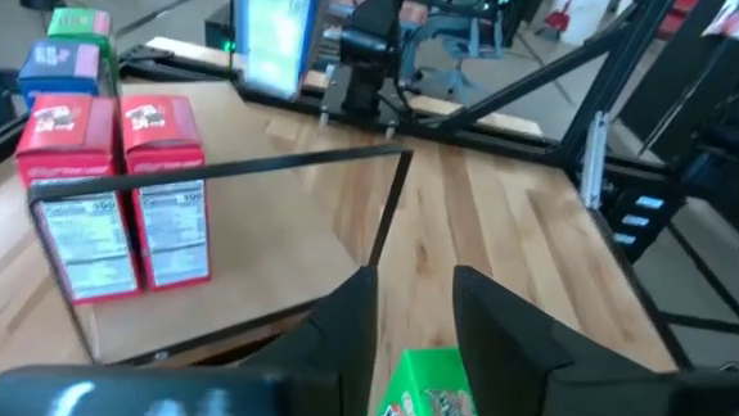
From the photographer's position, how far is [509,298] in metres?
0.084

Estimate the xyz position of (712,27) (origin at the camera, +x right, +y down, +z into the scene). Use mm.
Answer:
(2363, -1244, 2778)

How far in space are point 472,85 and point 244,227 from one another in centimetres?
332.8

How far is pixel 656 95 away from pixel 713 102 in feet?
2.005

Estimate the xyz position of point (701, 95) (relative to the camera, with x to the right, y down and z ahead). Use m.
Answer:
(2.250, -0.763, 2.732)

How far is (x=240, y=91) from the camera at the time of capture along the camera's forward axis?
2.208 feet

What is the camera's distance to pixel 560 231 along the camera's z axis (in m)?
0.560

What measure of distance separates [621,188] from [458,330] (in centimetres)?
74.7

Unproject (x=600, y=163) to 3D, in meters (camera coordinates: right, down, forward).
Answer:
(0.364, -0.070, 0.641)

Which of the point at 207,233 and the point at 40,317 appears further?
the point at 40,317

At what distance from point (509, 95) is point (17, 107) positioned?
660 mm

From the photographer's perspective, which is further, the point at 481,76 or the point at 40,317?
the point at 481,76

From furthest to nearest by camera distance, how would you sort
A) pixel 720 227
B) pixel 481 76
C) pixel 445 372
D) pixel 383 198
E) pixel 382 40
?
pixel 481 76 → pixel 720 227 → pixel 382 40 → pixel 383 198 → pixel 445 372

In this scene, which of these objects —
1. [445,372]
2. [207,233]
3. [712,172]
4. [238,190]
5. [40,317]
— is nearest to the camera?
[445,372]

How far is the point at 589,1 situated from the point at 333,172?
5.926 meters

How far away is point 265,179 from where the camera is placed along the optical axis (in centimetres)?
44.5

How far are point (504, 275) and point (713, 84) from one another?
316.7cm

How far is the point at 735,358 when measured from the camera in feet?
5.488

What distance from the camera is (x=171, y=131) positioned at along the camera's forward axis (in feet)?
0.835

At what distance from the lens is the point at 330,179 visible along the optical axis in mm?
552

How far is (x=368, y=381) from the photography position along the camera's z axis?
0.280 ft

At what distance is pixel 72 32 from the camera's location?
1.094 feet

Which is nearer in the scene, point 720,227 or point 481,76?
point 720,227
